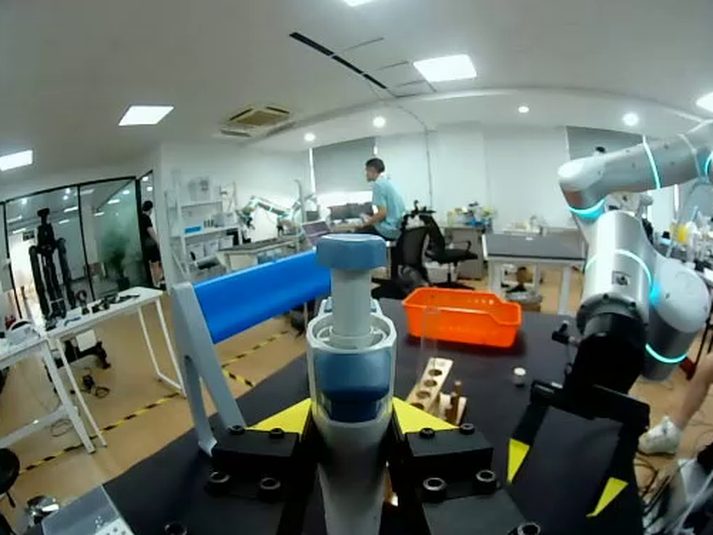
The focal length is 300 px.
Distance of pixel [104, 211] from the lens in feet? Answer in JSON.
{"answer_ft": 13.7}
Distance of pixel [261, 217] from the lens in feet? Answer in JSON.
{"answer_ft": 17.5}
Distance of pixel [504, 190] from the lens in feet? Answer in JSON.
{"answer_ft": 15.3}
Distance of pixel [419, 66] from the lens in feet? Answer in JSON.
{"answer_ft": 8.6}
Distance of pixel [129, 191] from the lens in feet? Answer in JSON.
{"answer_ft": 14.9}
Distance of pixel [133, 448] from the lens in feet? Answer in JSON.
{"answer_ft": 3.6}
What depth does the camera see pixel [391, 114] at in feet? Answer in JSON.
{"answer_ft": 14.2}
